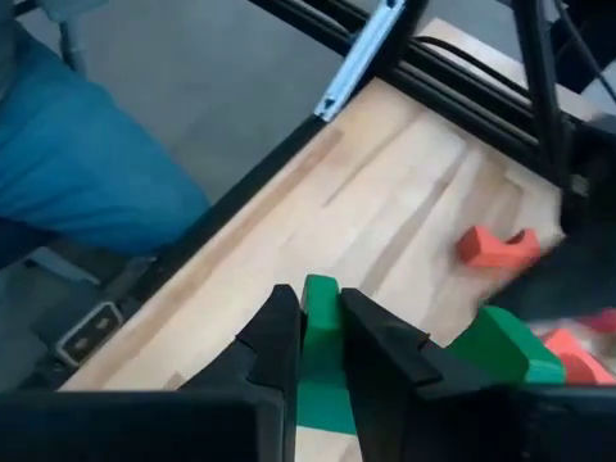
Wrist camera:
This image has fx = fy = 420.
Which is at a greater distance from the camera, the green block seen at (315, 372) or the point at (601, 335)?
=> Between the green block seen at (315, 372) and the point at (601, 335), the object deeper in the scene is the point at (601, 335).
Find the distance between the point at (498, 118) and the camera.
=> Judging by eye, the point at (498, 118) is 49.1 centimetres from the camera.
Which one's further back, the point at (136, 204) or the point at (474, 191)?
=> Looking at the point at (136, 204) and the point at (474, 191), the one further back is the point at (136, 204).
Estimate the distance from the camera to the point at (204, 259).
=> The estimated depth of the point at (204, 259) from the camera is 34.6 centimetres.
